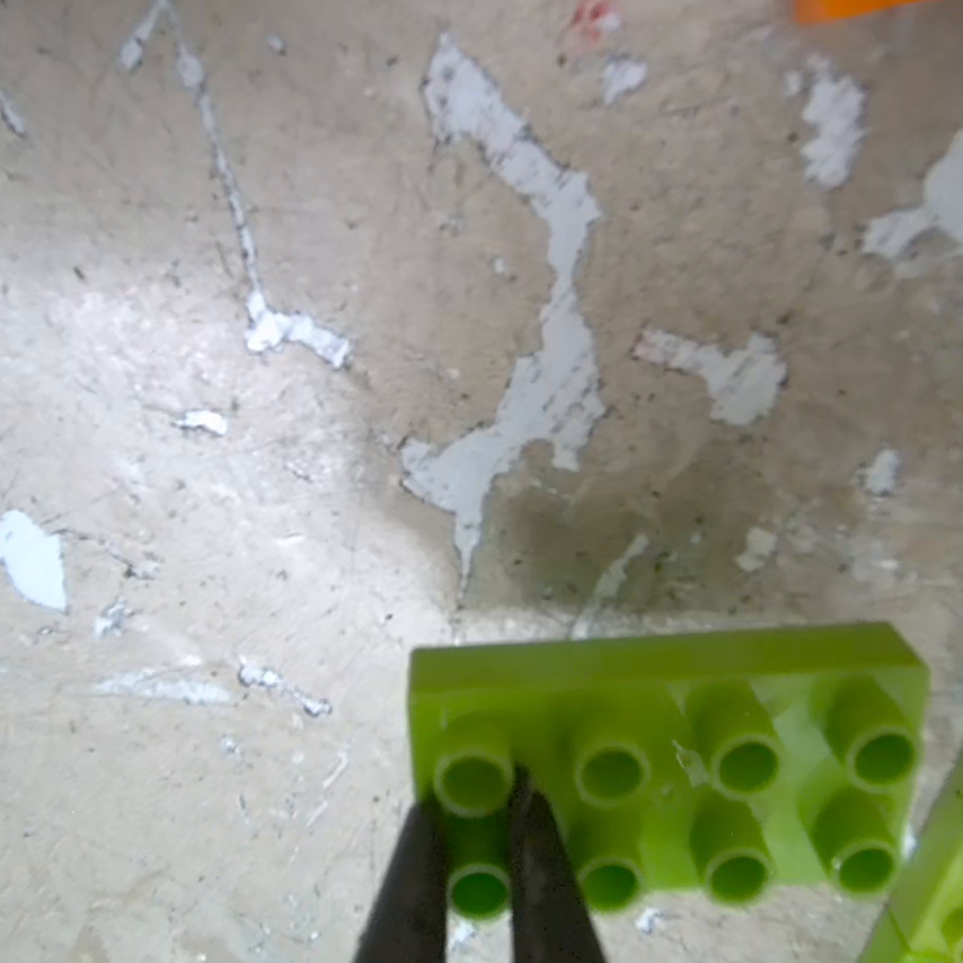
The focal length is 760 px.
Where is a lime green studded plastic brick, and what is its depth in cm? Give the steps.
Position in the image: (718, 756)
Opposite edges: (664, 636), (678, 888)
Apparent size = sqrt((678 - 664)^2 + (888 - 636)^2) = 252 px
Real size: about 3.1 cm
Depth = focal length * real size / apparent size = 760 * 3.1 / 252 = 9.3 cm
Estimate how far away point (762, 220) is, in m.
0.107
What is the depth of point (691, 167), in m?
0.104
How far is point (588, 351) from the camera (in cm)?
11.3
